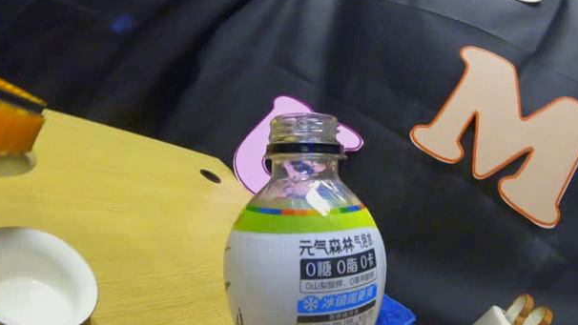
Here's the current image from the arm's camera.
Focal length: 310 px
depth reading for the spot at (544, 323):
0.267 meters
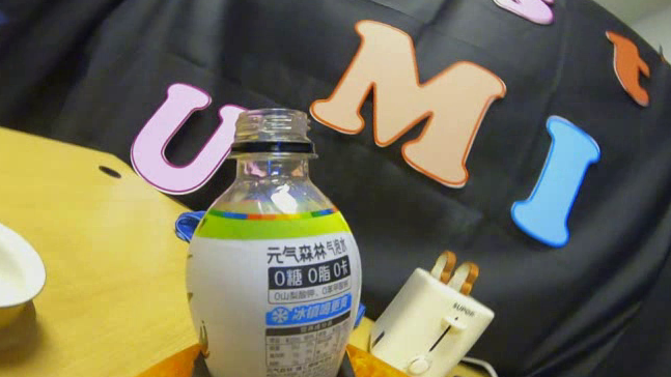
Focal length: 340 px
depth reading for the toaster at (436, 320):
0.432 meters
